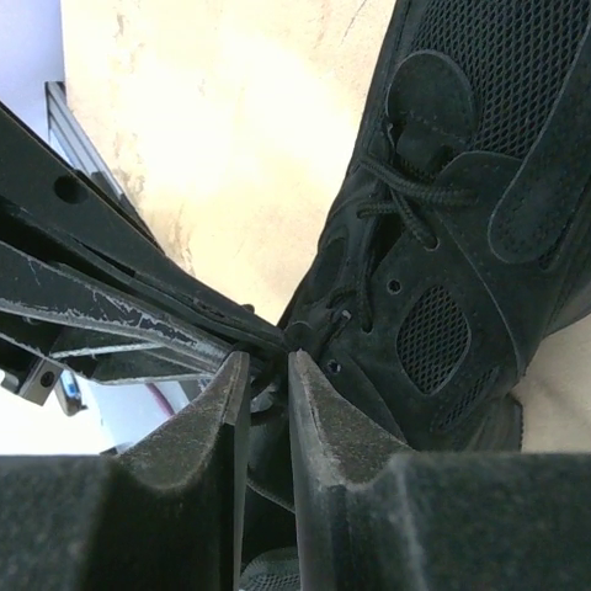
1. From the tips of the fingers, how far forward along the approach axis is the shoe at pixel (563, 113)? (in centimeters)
Approx. 2.2cm.
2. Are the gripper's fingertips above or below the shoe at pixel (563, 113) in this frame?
In the frame, the gripper's fingertips are below the shoe at pixel (563, 113).
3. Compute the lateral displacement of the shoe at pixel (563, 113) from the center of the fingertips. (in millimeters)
Best guess: 64mm to the right.
